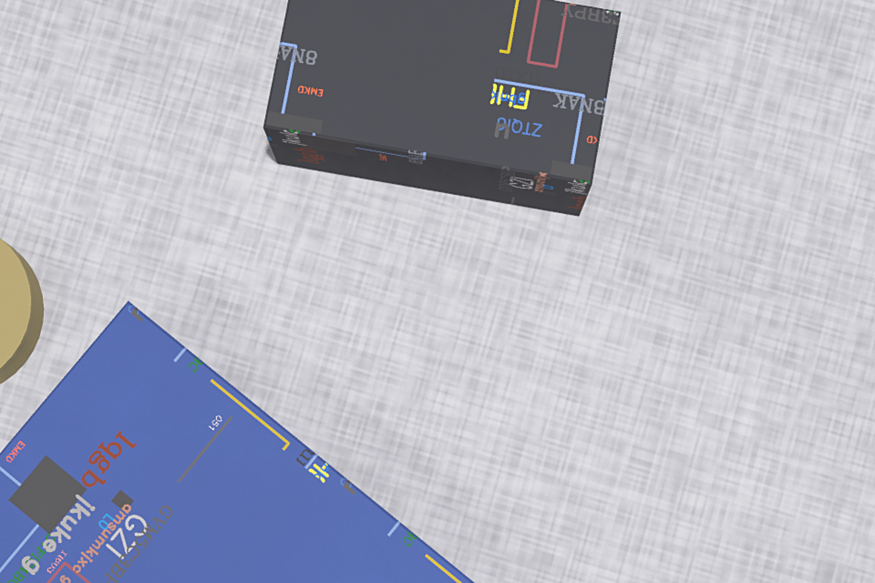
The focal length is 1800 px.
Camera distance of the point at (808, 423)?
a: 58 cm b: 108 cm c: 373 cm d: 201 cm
a
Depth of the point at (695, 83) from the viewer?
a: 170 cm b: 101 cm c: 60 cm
c
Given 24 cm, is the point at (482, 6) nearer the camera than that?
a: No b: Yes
a
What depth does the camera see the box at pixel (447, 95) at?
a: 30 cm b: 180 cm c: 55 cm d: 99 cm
c
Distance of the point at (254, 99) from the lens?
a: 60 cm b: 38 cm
a
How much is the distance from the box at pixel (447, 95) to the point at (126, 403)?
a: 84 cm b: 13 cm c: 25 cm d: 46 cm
b
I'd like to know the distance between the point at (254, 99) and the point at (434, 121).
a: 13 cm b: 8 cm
b
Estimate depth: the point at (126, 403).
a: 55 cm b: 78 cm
a
